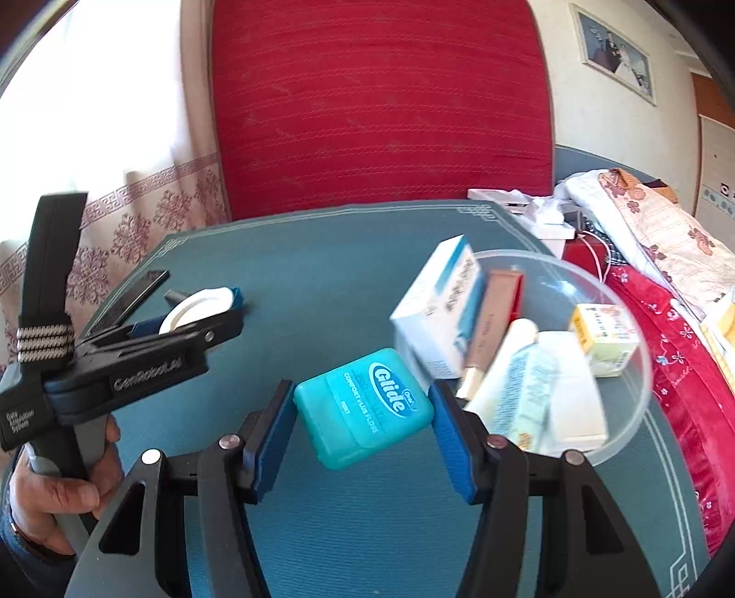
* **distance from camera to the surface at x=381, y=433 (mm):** 99
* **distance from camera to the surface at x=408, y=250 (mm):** 377
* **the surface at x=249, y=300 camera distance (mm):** 318
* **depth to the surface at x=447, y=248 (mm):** 226
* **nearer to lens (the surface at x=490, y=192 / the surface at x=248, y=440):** surface at x=248, y=440
